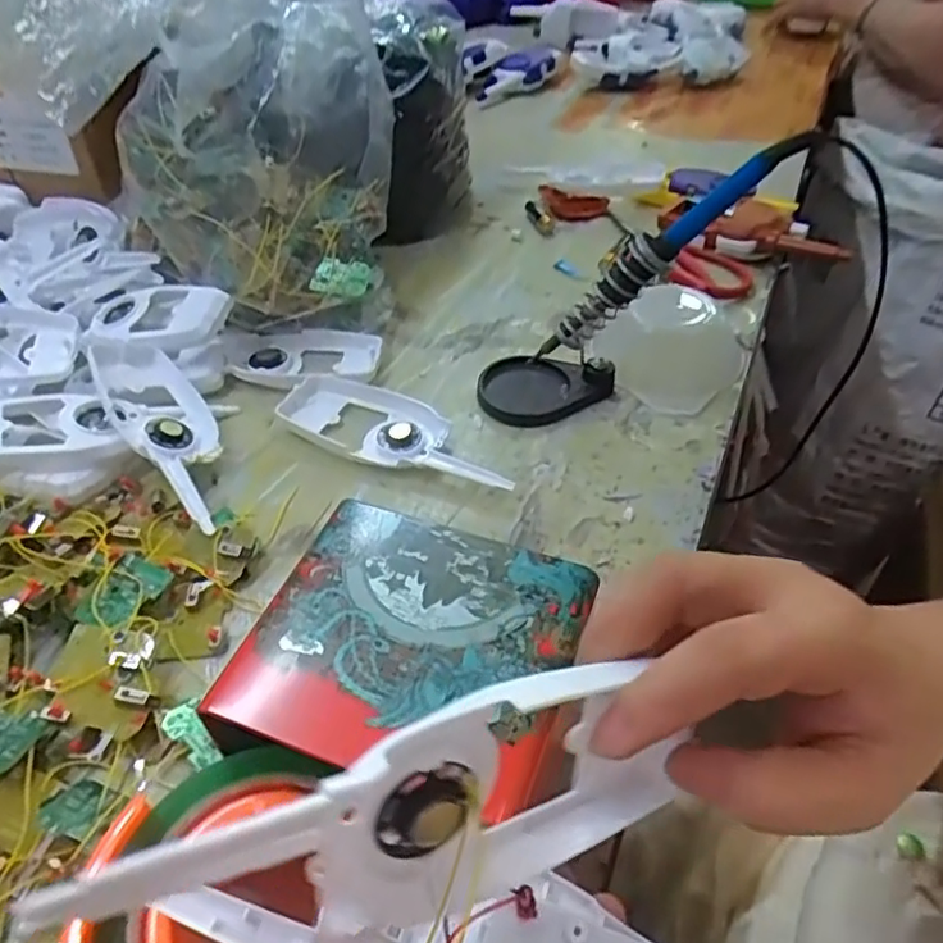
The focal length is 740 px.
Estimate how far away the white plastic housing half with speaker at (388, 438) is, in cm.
48.2
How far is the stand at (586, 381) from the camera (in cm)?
48.2
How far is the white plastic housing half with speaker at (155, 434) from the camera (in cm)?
47.2
